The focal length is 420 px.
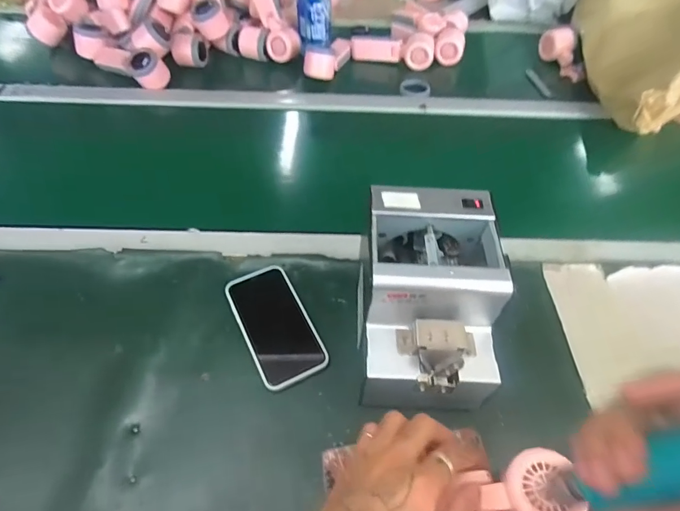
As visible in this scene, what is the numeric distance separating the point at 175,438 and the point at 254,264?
8.41 inches

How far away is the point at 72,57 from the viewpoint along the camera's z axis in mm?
879

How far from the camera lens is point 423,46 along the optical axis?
847 millimetres

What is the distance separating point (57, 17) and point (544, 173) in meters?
1.093

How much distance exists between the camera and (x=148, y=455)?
40.5cm

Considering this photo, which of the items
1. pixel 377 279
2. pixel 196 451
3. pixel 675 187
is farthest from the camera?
pixel 675 187

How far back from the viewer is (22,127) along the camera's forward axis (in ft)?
3.661

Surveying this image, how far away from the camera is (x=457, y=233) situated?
17.00 inches

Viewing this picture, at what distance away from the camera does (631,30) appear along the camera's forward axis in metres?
0.797

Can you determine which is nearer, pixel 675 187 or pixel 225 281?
pixel 225 281

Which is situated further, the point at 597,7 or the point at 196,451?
the point at 597,7

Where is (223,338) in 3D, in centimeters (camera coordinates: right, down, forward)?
(-13.1, 9.3, 47.8)

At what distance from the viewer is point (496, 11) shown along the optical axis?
1.005 meters

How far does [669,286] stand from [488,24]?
0.817m

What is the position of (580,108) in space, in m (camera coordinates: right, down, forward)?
(0.447, -0.273, 0.786)

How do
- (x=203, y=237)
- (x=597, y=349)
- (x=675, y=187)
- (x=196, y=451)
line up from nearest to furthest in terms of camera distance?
(x=196, y=451)
(x=597, y=349)
(x=203, y=237)
(x=675, y=187)

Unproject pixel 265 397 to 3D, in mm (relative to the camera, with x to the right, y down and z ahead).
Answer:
(-77, 147, 439)

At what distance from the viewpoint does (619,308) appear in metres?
0.534

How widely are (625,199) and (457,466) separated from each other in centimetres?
103.3

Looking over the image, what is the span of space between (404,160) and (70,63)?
739 millimetres

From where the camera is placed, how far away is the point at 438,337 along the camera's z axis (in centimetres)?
37.8

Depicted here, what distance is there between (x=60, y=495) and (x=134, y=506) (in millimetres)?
69

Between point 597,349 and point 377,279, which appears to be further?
point 597,349
